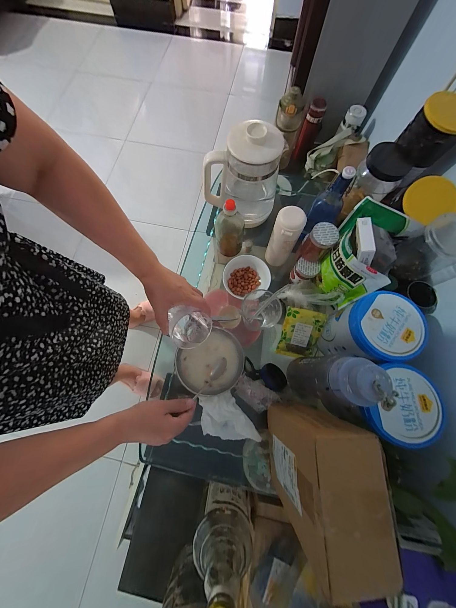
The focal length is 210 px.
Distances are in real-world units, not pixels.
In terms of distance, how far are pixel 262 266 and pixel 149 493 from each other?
855 millimetres

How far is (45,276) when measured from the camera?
458 mm

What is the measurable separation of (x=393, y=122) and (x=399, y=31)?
0.832 ft

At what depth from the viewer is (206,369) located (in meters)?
0.503

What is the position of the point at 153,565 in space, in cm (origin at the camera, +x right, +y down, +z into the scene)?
(-23.9, 83.5, 68.1)

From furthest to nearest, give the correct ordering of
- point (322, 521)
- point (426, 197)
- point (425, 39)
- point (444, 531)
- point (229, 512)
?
1. point (425, 39)
2. point (229, 512)
3. point (426, 197)
4. point (444, 531)
5. point (322, 521)

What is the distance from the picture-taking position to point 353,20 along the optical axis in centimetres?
67.5

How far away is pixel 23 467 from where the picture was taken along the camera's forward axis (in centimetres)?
25.0

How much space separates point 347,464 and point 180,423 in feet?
0.796

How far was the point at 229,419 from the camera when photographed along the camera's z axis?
50.2 cm

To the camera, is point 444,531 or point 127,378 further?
point 127,378

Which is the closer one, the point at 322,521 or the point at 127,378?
the point at 322,521

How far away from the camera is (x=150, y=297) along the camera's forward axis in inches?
15.22

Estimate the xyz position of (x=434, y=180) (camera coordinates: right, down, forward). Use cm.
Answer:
(40.0, -23.9, 41.3)

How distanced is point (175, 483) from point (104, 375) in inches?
16.64

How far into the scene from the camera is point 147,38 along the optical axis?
1.754m

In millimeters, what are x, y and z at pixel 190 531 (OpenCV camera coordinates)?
(-135, 820, 769)

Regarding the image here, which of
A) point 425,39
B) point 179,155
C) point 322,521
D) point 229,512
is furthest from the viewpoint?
point 179,155

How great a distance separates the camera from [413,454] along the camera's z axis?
0.390 metres

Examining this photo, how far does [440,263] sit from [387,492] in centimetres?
39.5

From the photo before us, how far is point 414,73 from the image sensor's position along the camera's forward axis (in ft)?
2.378

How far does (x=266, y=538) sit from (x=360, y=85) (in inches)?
57.51

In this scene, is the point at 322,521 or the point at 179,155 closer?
the point at 322,521
